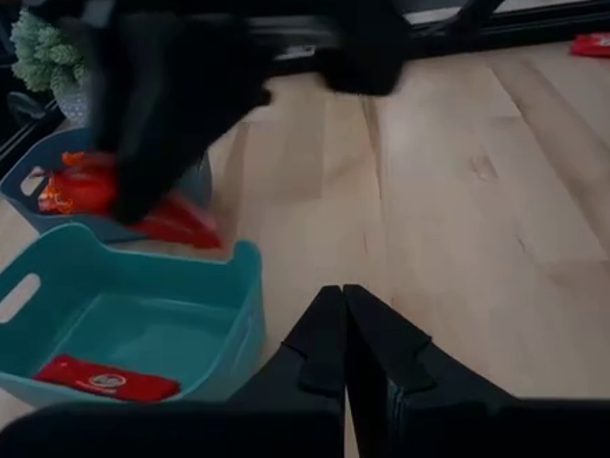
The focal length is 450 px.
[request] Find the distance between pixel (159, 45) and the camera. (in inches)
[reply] 6.2 inches
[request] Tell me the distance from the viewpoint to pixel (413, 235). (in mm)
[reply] 312 millimeters
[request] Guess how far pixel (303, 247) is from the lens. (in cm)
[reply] 31.8 centimeters
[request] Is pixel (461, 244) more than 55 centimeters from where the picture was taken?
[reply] No
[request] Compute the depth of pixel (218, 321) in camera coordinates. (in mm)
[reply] 275 millimeters
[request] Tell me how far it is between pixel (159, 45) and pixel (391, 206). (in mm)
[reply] 222 millimeters
